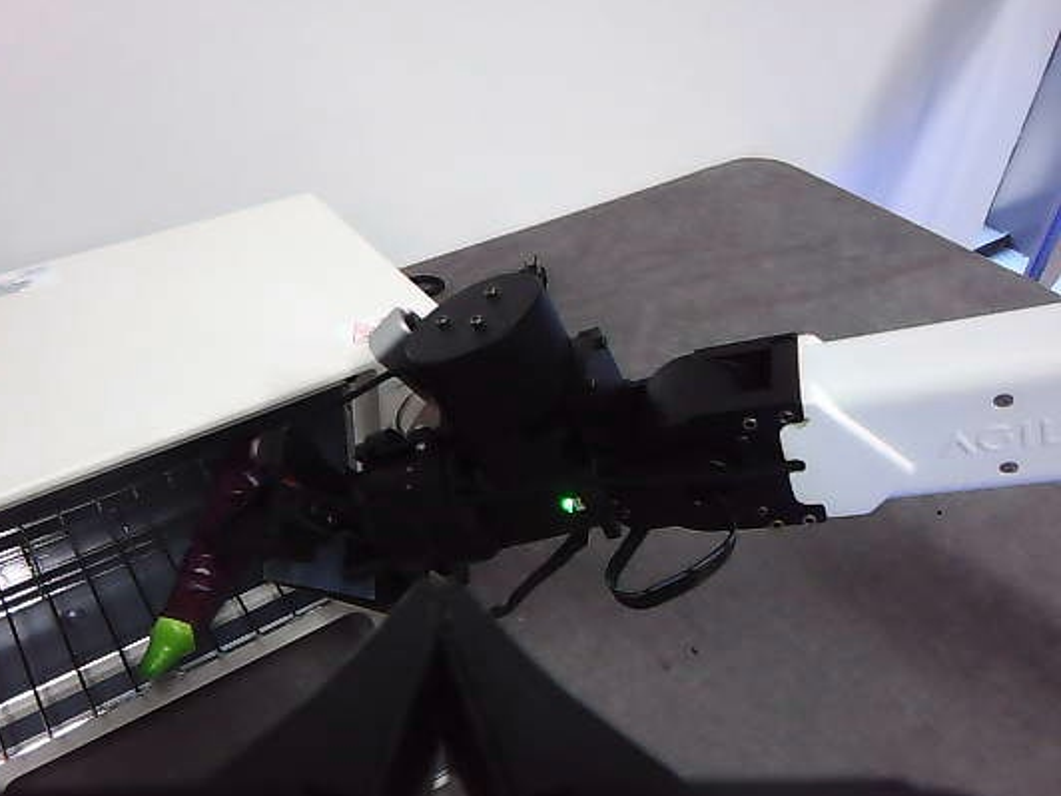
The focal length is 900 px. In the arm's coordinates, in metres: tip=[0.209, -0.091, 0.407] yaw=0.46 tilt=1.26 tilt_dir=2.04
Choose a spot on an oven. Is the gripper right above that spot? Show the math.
Oven: pixel (86, 368)
Going straight down, the gripper lands: below the picture
Gap right in the picture ~ -0.196 m
Gap up in the picture ~ 0.332 m
Picture right, in the arm's axes = (cos(yaw), sin(yaw)) = (cos(0.46), sin(0.46)) = (0.896, 0.444)
Picture up, in the arm's axes = (-sin(yaw), cos(yaw)) = (-0.444, 0.896)
Move = gap right * picture right + gap up * picture up = -0.196 * (0.896, 0.444) + 0.332 * (-0.444, 0.896) = (-0.323, 0.210) m
Goal = tip + move = (0.209, -0.091) + (-0.323, 0.210) = (-0.114, 0.119) m
Distance to move = sqrt((-0.323)**2 + 0.210**2) = 0.385 m
Lined up (within 0.02 m)? 0.385 >= 0.02, so no
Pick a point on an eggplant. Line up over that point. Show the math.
Eggplant: pixel (214, 549)
Going straight down, the gripper lands: below the picture
Gap right in the picture ~ -0.134 m
Gap up in the picture ~ 0.286 m
Picture right, in the arm's axes = (cos(yaw), sin(yaw)) = (cos(0.46), sin(0.46)) = (0.896, 0.444)
Picture up, in the arm's axes = (-sin(yaw), cos(yaw)) = (-0.444, 0.896)
Move = gap right * picture right + gap up * picture up = -0.134 * (0.896, 0.444) + 0.286 * (-0.444, 0.896) = (-0.247, 0.197) m
Goal = tip + move = (0.209, -0.091) + (-0.247, 0.197) = (-0.038, 0.106) m
Distance to move = sqrt((-0.247)**2 + 0.197**2) = 0.316 m
Lined up before moving (within 0.02 m)? 0.316 >= 0.02, so no
